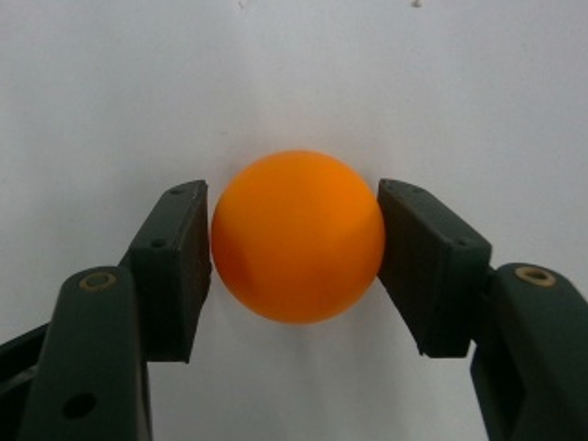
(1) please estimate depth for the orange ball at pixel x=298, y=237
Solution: 3.1 inches
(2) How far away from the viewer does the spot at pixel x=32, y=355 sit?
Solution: 2.6 inches
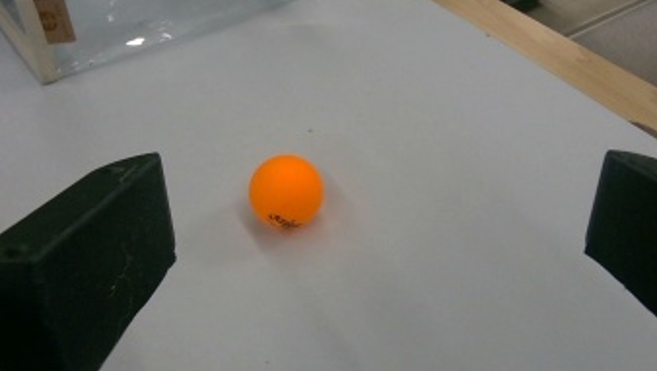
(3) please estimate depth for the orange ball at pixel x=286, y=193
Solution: 8.4 inches
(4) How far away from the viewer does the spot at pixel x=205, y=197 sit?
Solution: 9.8 inches
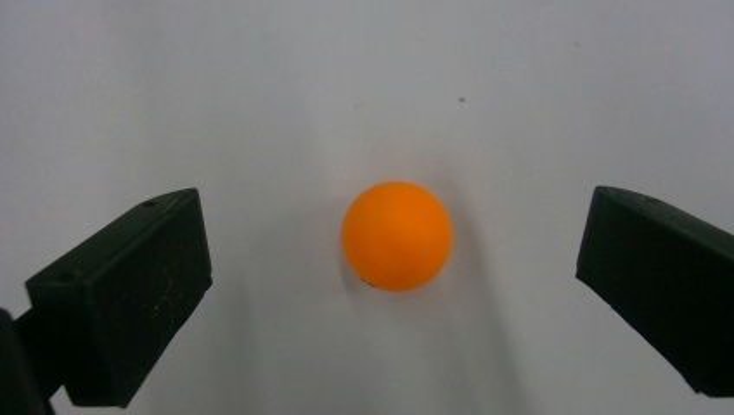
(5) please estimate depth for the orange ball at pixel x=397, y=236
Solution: 4.8 inches
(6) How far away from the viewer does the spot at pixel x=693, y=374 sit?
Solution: 2.6 inches
